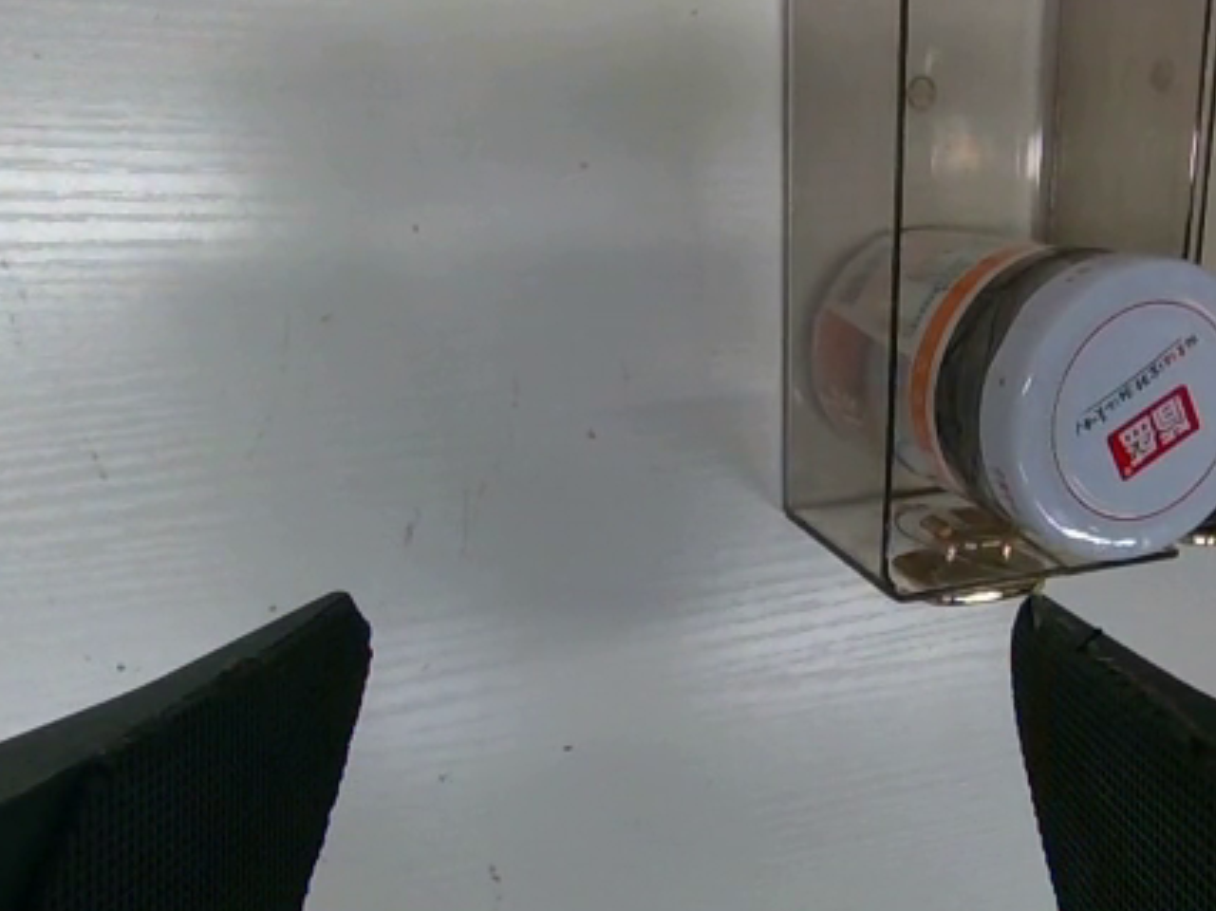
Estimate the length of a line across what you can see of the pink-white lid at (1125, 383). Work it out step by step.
Physical size ≈ 5.9 cm
Edges: (1087, 558), (1153, 260)
Size in pixels = √((1153 - 1087)² + (558 - 260)²) = 305 px
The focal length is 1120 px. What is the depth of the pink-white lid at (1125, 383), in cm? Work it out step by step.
Depth = focal length · physical size / size in pixels = 1120 · 5.9 / 305 = 21.7 cm
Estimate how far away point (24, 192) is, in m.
0.227
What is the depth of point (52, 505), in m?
0.244
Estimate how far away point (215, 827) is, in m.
0.105
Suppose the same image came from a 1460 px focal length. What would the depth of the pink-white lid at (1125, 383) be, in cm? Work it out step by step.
Depth = focal length · physical size / size in pixels = 1460 · 5.9 / 305 = 28.2 cm
